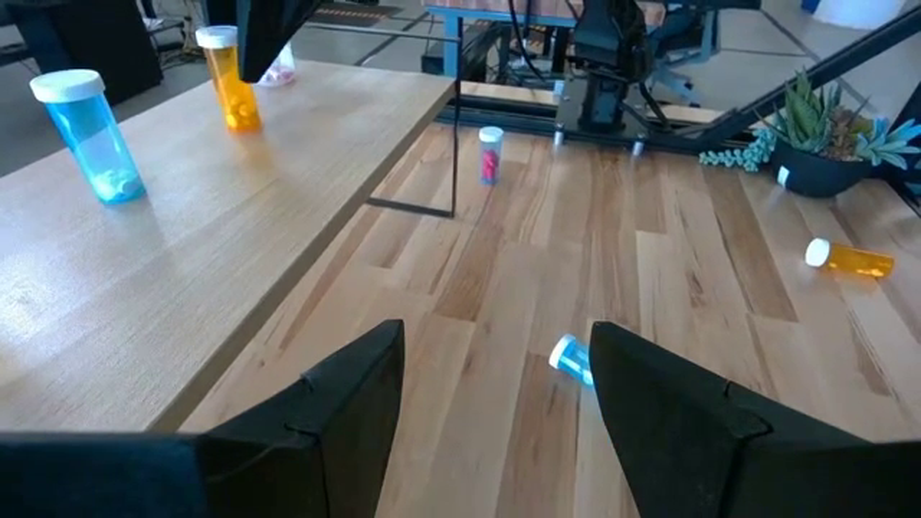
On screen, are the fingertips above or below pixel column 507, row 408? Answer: The fingertips appear above pixel column 507, row 408 in the photo.
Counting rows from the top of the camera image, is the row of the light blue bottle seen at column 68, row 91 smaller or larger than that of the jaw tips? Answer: The row number is smaller for the light blue bottle seen at column 68, row 91.
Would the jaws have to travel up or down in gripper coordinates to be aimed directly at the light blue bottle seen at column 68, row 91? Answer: Move the gripper up.
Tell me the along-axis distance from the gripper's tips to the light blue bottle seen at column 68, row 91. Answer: About 12.5 cm along the axis.
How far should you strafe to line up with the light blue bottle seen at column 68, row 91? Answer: Just about 18.9 cm to the left.
